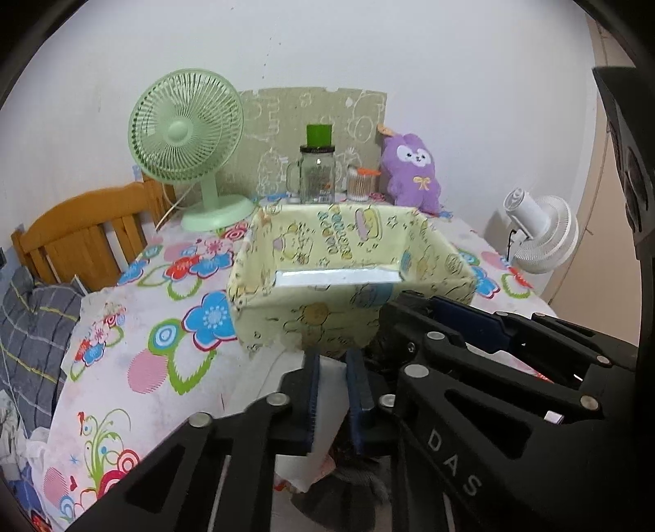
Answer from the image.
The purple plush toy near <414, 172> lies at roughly 510 mm from the camera.
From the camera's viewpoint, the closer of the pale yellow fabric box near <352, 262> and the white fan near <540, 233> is the pale yellow fabric box.
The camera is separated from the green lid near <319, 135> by 431 mm.
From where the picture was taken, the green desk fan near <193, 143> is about 318 mm away.
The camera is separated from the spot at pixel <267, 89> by 447 mm.
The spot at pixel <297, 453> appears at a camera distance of 64 mm.
